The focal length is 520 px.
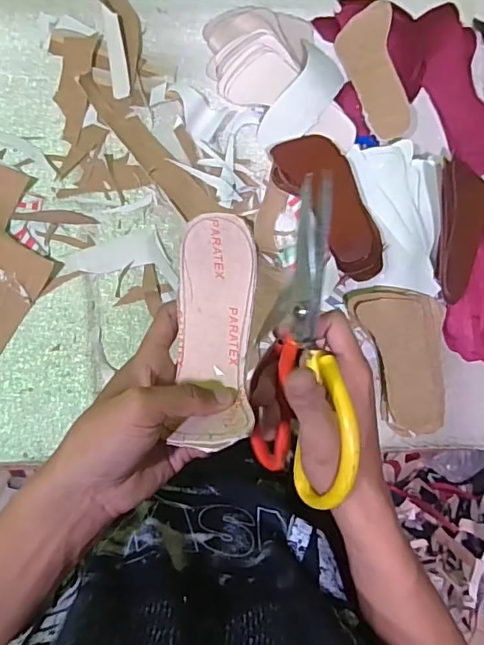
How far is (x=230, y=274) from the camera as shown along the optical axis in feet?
1.108

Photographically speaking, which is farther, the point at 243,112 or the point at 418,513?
the point at 418,513

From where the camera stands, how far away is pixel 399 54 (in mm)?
689

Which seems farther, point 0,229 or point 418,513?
point 418,513

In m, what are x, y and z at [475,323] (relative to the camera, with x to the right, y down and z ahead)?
(0.300, 0.002, 0.687)

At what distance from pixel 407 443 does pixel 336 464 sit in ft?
1.316

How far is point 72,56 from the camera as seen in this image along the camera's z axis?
2.195 ft

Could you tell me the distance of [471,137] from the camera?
0.716 metres

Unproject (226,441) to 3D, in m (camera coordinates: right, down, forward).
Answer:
(-0.009, 0.064, 0.277)

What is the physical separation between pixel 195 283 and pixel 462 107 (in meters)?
0.553

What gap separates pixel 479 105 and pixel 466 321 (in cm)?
28.7

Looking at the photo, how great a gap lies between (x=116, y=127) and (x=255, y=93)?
183 millimetres

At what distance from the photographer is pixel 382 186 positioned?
0.681 m

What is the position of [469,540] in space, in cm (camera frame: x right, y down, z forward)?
(61.5, 59.4, 142.2)

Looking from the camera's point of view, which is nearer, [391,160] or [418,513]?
[391,160]

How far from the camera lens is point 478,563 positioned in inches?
55.60

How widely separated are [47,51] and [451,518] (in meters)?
1.427

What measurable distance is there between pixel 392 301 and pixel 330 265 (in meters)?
0.086

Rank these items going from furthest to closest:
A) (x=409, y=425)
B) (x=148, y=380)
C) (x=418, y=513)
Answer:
(x=418, y=513) → (x=409, y=425) → (x=148, y=380)

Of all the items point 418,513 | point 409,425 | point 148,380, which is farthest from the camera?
point 418,513

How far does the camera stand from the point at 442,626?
1.181 ft

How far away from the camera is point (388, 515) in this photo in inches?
13.58

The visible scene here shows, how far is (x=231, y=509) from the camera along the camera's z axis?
40.7 cm
